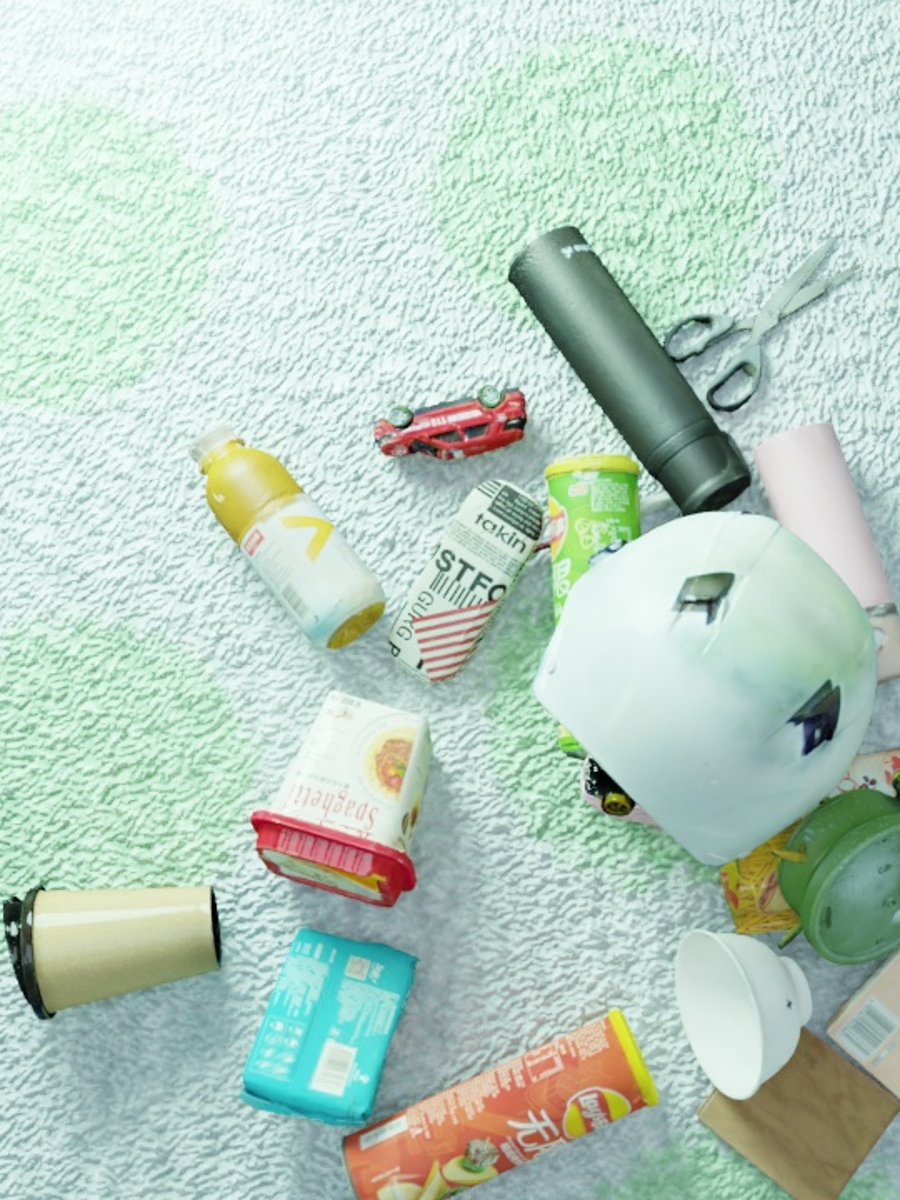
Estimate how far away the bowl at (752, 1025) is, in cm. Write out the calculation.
Edge pixels: (740, 934), (740, 1100)
Actual size across the view: about 11.6 cm
Size in pixels = 1100 - 934 = 166 px
Focal length: about 1530 px
Distance = focal length * actual size / size in pixels = 1530 * 11.6 / 166 = 106.9 cm
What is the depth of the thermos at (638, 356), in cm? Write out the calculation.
Edge pixels: (532, 241), (724, 506)
Actual size across the view: about 25.2 cm
Size in pixels = sqrt((724 - 532)^2 + (506 - 241)^2) = 327 px
Distance = focal length * actual size / size in pixels = 1530 * 25.2 / 327 = 117.9 cm
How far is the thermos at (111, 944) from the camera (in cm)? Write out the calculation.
Edge pixels: (12, 962), (215, 904)
Actual size across the view: about 15.0 cm
Size in pixels = sqrt((215 - 12)^2 + (962 - 904)^2) = 211 px
Distance = focal length * actual size / size in pixels = 1530 * 15.0 / 211 = 108.8 cm
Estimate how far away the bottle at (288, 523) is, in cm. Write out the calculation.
Edge pixels: (203, 434), (363, 633)
Actual size across the view: about 19.2 cm
Size in pixels = sqrt((363 - 203)^2 + (633 - 434)^2) = 255 px
Distance = focal length * actual size / size in pixels = 1530 * 19.2 / 255 = 115.2 cm
